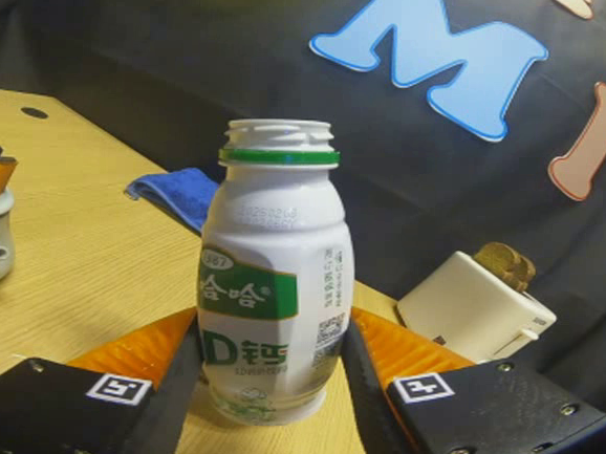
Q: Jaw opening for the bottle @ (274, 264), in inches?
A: Approximately 2.1 in.
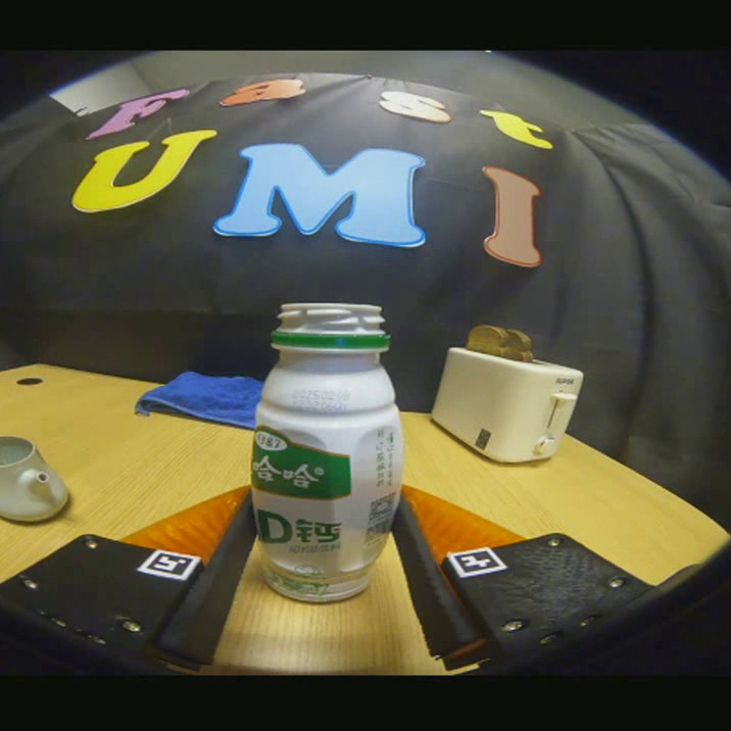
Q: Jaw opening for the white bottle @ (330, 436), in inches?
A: Approximately 2.1 in.
